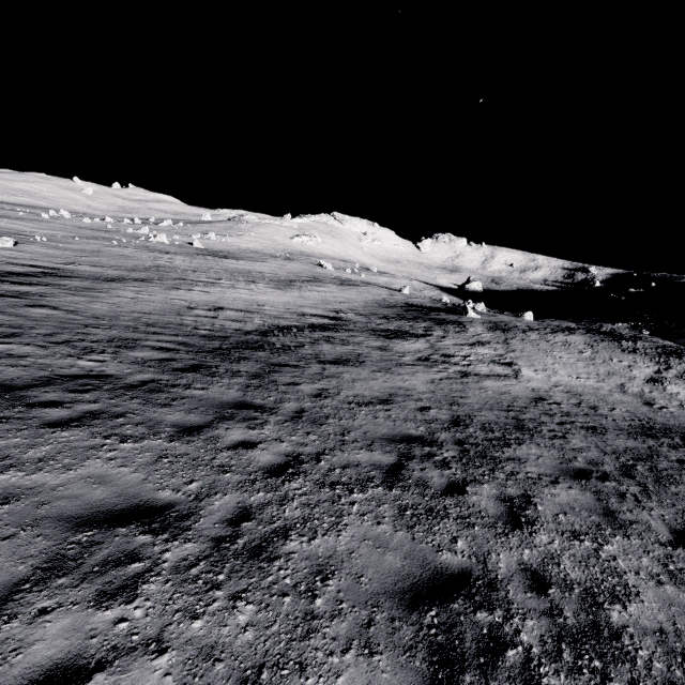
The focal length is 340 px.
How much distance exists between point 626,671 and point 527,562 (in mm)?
1398

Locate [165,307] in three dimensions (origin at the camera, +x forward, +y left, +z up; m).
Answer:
(18.52, 9.58, 1.88)

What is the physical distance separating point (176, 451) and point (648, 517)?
29.6 ft

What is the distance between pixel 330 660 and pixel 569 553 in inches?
163

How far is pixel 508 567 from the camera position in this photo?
15.6ft

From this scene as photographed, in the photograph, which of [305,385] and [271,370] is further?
[271,370]

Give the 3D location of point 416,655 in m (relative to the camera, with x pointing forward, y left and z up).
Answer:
(3.38, -0.73, -3.09)

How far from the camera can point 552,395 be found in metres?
15.2

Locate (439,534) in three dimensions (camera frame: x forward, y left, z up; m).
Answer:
(5.17, -1.46, -2.90)

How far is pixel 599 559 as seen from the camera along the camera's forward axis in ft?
17.2

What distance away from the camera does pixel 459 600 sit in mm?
4082

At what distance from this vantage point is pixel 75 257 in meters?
30.2

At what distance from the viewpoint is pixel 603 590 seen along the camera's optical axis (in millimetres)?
4637

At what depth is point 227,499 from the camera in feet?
16.8

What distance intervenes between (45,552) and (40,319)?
12342 millimetres

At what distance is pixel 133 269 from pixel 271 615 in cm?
3198

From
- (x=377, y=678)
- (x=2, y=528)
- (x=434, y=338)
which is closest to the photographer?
(x=377, y=678)

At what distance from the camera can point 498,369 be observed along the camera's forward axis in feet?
60.3

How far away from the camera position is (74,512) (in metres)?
4.36

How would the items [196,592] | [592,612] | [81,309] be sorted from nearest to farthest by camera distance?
[196,592], [592,612], [81,309]

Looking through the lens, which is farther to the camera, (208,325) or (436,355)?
(436,355)

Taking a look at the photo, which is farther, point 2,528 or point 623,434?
point 623,434

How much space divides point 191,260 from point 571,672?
44.9 metres
